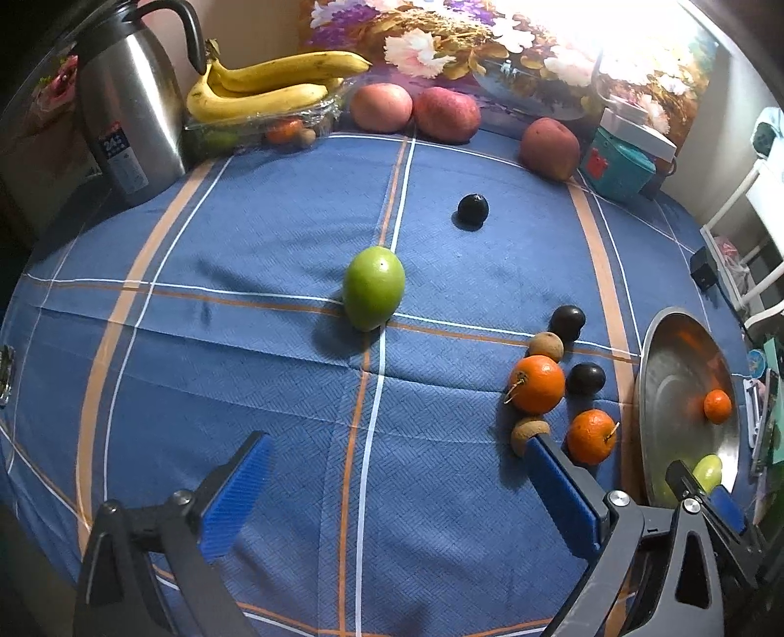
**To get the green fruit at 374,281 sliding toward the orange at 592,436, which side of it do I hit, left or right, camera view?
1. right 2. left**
2. left

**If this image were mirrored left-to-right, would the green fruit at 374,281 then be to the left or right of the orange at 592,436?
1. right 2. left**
1. right

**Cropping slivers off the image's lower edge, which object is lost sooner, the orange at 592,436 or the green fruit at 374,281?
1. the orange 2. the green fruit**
1. the orange

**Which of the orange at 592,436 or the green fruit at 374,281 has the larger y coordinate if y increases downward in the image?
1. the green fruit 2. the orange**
2. the orange

